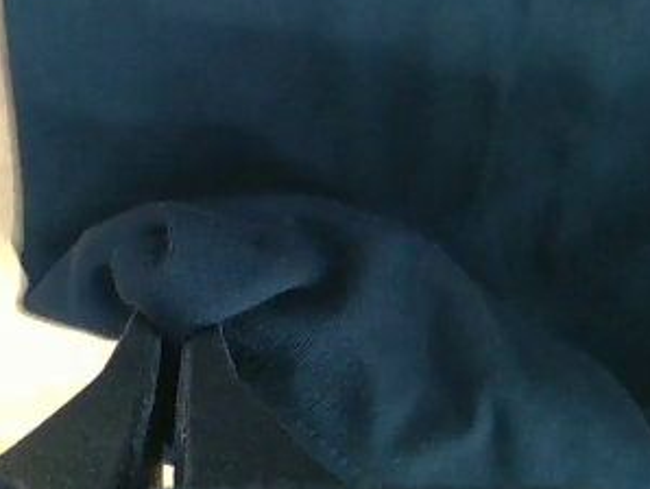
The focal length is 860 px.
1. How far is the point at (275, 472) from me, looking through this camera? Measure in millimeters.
Depth: 80 mm.
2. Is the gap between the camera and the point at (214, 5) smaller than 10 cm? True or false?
false
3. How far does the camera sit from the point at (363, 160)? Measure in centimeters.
21.5 cm.
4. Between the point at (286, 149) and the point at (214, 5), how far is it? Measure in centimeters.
About 4.0 cm.
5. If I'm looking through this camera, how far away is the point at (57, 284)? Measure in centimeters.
Maybe 19.9 cm.
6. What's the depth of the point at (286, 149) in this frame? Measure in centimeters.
About 20.7 cm.
